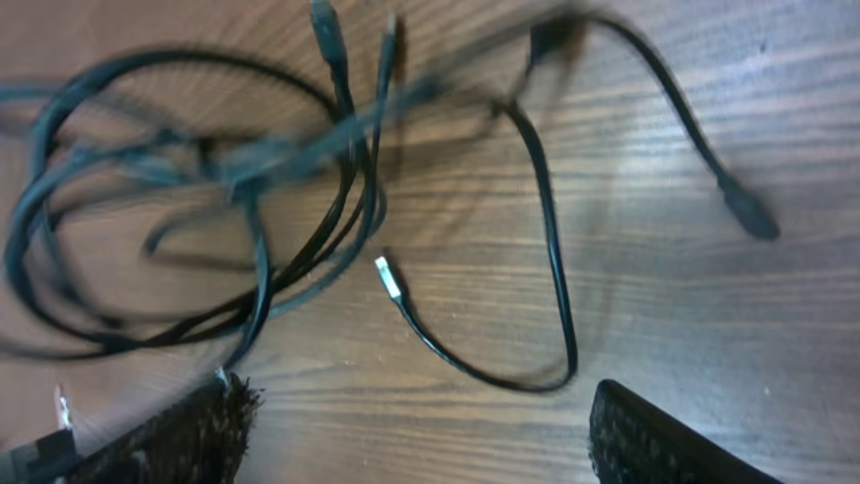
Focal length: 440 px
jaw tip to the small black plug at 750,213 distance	16.9 cm
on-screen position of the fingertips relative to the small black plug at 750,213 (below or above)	below
